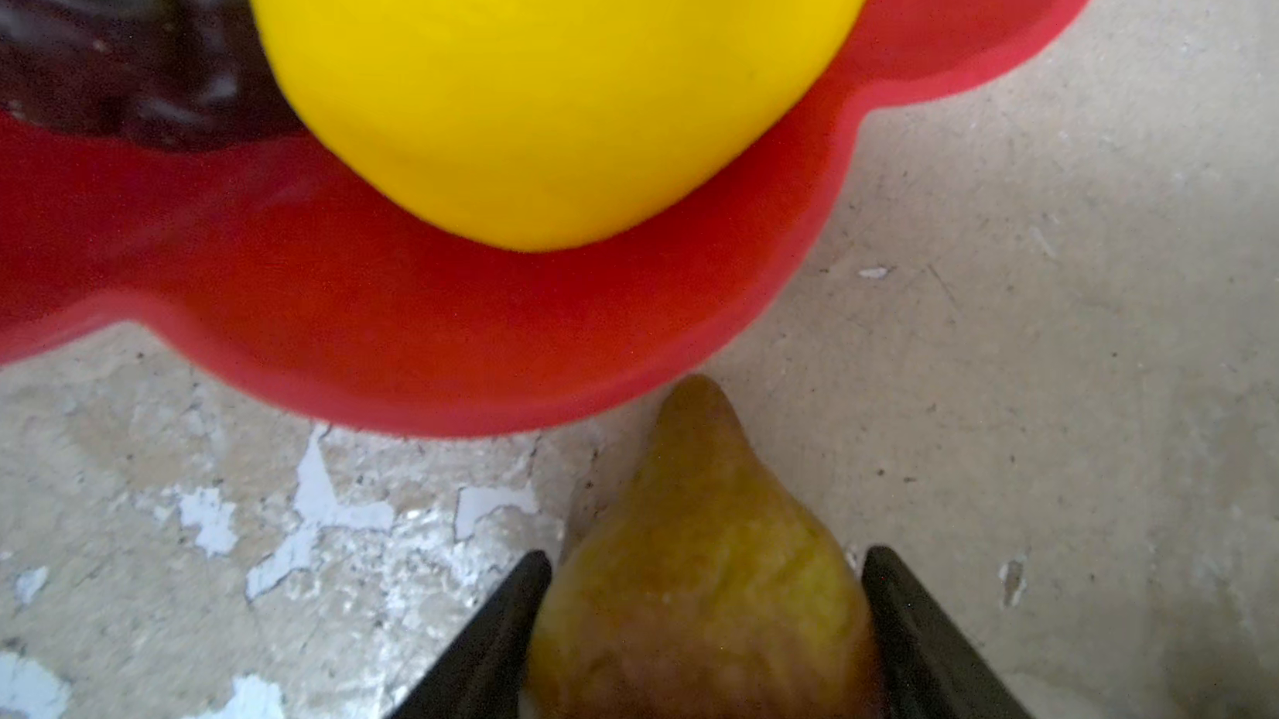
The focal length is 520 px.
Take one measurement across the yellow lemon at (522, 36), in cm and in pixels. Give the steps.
Real size: about 6.4 cm
Opposite edges: (262, 36), (845, 36)
Size in the image = 845 - 262 = 583 px
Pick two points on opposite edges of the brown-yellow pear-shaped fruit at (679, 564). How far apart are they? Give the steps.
Real size: about 4.1 cm
Opposite edges: (563, 564), (846, 564)
Size in the image = 846 - 563 = 283 px
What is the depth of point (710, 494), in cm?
8.1
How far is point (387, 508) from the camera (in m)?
0.103
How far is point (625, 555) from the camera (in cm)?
7.3
